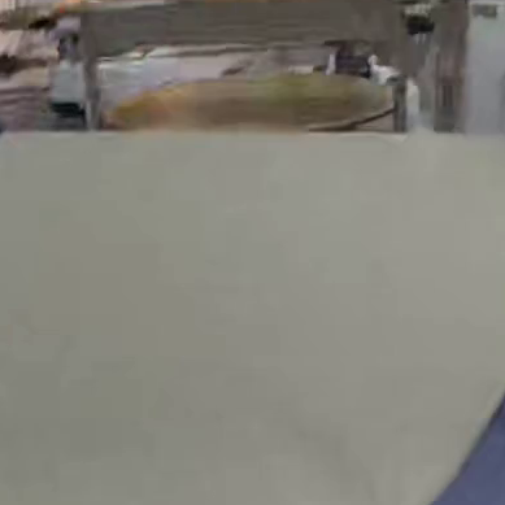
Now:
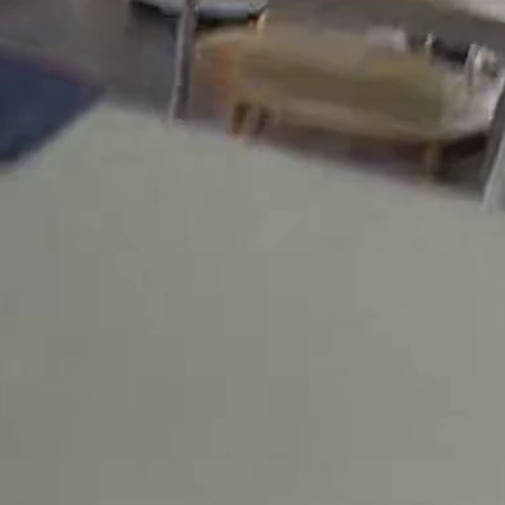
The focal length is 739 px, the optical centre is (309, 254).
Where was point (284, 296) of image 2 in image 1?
[172, 212]
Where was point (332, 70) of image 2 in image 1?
[237, 101]
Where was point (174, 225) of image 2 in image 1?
[71, 189]
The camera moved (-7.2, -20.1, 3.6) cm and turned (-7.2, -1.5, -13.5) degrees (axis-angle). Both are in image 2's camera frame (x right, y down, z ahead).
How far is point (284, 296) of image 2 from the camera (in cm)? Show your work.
In image 1: (172, 212)
Lens distortion: small
Without the rotation = (172, 212) rotated by (7.2, 1.5, 13.5) degrees = (214, 90)
Parallax in y = 90 - 296 = -206 px
Pixels from centre = 90 - 254 = -164 px
Depth = (focal length * move down - pixels from centre * move ahead) / parallax = (739 * (-20.1) - (-164) * 3.6) / (-206) = (-14853.9 - (-590.4)) / (-206) = -14263.5 / (-206) = 69.2 cm
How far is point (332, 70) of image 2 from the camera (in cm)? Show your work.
In image 1: (237, 101)
Lens distortion: small
Without the rotation = (237, 101) rotated by (7.2, 1.5, 13.5) degrees = (304, -9)
Parallax in y = -9 - 70 = -79 px
Pixels from centre = -9 - 254 = -263 px
Depth = (focal length * move down - pixels from centre * move ahead) / parallax = (739 * (-20.1) - (-263) * 3.6) / (-79) = (-14853.9 - (-946.8)) / (-79) = -13907.1 / (-79) = 176.0 cm
